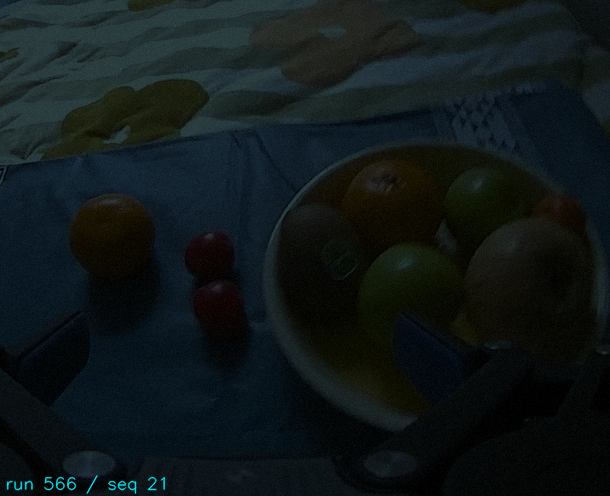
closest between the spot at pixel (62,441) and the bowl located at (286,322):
the spot at pixel (62,441)
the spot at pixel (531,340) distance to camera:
22.5 centimetres
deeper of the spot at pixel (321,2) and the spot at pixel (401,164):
the spot at pixel (321,2)
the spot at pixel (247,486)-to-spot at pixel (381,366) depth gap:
21.8 centimetres
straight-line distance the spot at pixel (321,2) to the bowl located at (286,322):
82.1 centimetres
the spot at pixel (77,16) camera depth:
102.8 centimetres
